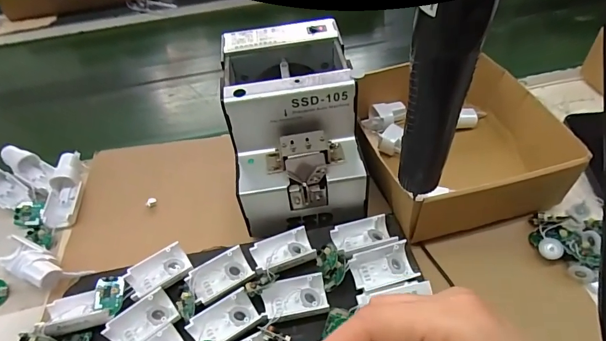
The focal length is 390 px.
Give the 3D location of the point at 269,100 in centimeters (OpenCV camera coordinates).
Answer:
(-3.1, -6.4, 36.1)

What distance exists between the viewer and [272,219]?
0.40 m

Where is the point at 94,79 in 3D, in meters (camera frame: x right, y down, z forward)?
(-0.576, -0.250, 1.086)

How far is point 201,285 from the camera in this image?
37.0cm

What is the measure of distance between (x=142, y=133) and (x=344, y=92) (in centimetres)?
125.4

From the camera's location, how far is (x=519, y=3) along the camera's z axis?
3.246 ft

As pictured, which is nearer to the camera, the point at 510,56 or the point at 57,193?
the point at 57,193

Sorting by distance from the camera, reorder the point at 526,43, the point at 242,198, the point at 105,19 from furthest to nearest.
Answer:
1. the point at 526,43
2. the point at 105,19
3. the point at 242,198

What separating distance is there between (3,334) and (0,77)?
93.3 centimetres

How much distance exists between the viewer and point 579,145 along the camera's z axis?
0.39 meters

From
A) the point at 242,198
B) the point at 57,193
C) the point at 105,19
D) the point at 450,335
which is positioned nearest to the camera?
the point at 450,335

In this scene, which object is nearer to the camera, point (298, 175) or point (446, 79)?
point (446, 79)

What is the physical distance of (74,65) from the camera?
3.302 ft

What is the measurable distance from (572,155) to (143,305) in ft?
1.42

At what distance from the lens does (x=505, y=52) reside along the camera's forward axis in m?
1.06

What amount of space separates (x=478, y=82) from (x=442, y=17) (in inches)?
13.88

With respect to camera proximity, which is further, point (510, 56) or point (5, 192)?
point (510, 56)

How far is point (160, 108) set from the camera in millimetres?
1282

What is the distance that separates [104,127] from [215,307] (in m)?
1.26

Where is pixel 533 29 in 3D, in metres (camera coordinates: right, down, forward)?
(0.580, -0.354, 0.990)

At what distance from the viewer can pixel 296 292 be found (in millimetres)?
358

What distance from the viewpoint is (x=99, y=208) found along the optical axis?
47.9 centimetres

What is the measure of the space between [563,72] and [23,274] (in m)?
0.74
